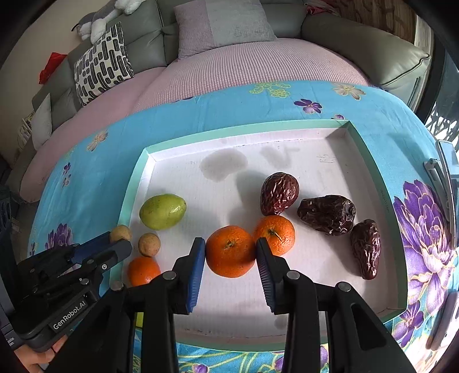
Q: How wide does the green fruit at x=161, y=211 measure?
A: 34 millimeters
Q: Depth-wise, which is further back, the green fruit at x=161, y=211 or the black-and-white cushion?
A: The black-and-white cushion
